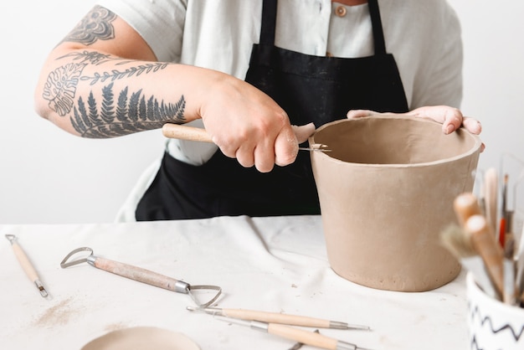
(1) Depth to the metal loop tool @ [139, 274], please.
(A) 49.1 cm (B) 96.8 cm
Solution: (B)
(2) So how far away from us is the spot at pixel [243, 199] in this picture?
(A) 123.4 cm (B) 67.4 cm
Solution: (A)
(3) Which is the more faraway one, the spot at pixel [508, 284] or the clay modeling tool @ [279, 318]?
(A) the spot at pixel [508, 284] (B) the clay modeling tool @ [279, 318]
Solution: (B)
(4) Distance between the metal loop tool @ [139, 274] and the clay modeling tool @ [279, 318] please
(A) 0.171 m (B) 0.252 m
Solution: (A)
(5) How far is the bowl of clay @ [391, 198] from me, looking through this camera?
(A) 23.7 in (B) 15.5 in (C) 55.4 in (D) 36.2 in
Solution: (D)
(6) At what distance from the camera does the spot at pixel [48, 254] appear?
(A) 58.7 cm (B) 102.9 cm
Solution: (B)
